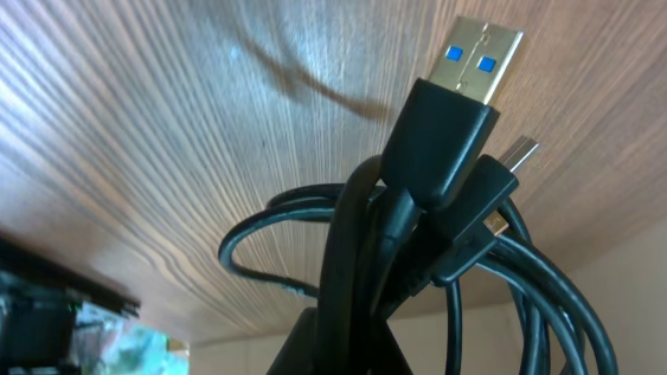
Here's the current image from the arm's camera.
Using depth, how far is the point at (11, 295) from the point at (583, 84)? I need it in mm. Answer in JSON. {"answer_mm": 525}
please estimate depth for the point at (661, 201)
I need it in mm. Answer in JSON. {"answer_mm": 452}
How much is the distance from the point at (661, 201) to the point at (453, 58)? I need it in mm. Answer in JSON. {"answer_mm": 524}
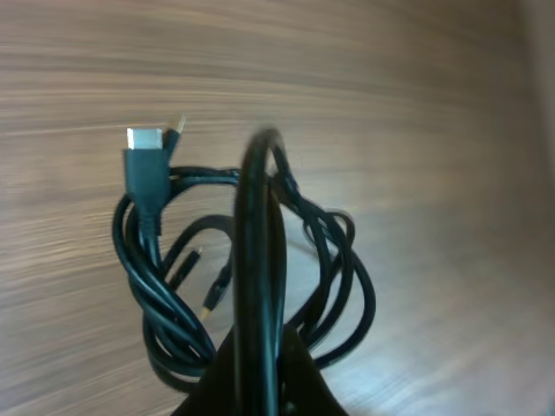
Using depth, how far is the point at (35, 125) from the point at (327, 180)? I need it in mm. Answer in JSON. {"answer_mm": 284}
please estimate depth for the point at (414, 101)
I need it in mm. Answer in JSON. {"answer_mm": 535}
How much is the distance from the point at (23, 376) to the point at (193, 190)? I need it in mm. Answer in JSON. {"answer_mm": 184}
